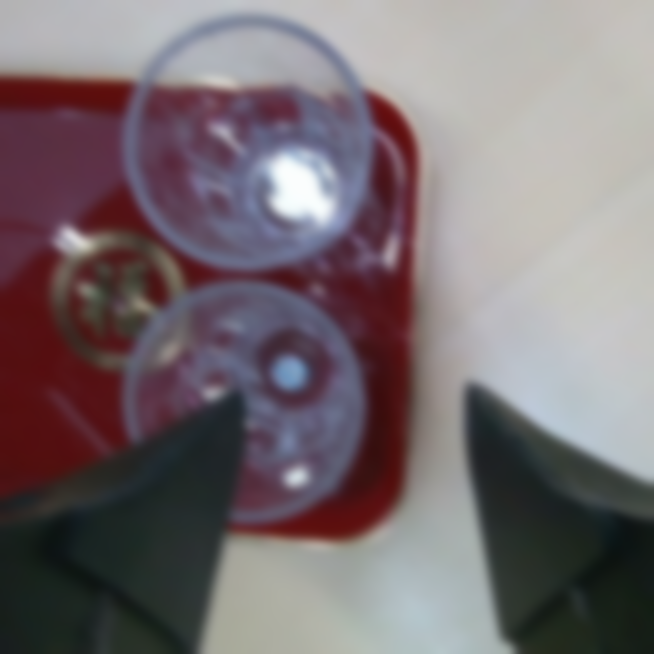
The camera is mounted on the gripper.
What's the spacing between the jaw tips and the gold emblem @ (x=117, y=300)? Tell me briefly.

roughly 0.118 m

